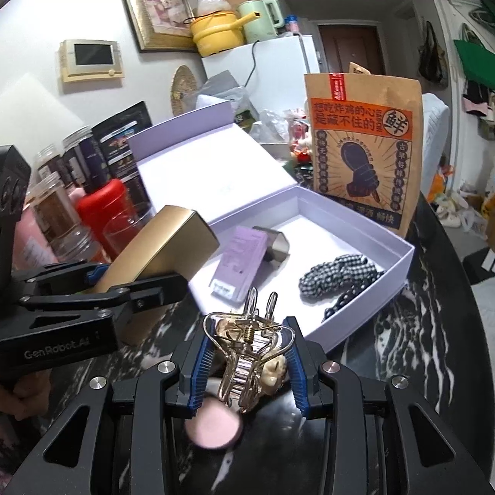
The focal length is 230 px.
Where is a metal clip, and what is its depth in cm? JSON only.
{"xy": [272, 243], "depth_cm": 29.3}
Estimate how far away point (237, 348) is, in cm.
10.4
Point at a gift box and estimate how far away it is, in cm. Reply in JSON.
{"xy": [398, 262], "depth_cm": 20.1}
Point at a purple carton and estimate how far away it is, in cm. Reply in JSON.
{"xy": [242, 255], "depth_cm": 28.7}
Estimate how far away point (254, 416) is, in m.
0.18
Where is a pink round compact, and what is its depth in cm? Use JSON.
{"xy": [215, 426], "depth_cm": 16.1}
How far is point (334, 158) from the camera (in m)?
0.29
